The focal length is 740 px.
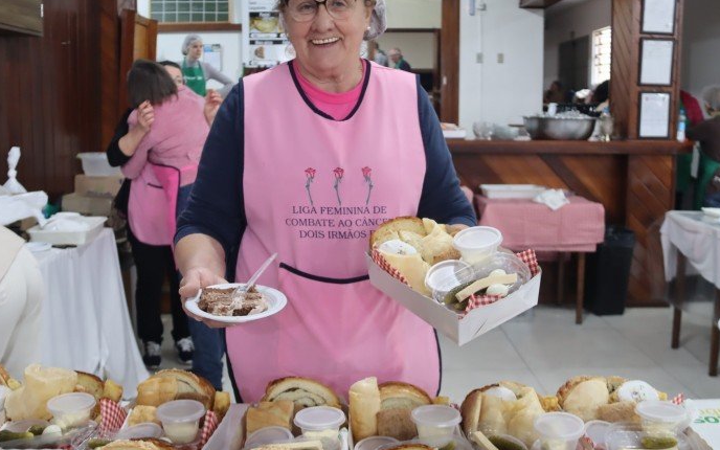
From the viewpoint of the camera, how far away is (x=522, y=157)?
5242 millimetres

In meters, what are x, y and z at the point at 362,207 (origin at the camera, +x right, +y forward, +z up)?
(0.01, 1.46, 0.03)

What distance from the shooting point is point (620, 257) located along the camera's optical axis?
4.97 meters

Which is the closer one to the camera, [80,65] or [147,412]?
[147,412]

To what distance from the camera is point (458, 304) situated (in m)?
1.13

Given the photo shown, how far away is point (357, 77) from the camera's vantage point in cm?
152

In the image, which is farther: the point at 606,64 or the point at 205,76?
the point at 606,64

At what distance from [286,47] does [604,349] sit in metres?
3.32

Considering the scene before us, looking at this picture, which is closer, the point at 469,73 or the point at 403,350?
the point at 403,350

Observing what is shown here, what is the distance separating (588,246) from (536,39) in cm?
394

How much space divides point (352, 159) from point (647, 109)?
14.6ft

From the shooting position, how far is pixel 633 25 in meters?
5.27

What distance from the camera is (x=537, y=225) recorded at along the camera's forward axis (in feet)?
15.8

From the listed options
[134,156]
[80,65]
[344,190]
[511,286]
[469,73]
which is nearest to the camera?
[511,286]

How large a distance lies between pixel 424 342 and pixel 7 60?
339 cm

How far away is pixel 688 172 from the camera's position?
727 cm

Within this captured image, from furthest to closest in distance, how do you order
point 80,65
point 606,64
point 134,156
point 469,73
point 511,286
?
point 606,64
point 469,73
point 80,65
point 134,156
point 511,286

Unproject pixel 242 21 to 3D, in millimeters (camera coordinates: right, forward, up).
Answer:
(-1216, 7586, 2103)

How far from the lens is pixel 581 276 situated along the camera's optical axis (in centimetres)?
489

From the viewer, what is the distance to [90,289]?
10.8 feet

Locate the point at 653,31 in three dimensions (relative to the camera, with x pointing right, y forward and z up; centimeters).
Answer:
(210, 531, 138)

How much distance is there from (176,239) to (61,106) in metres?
3.65

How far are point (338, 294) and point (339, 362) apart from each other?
136 mm
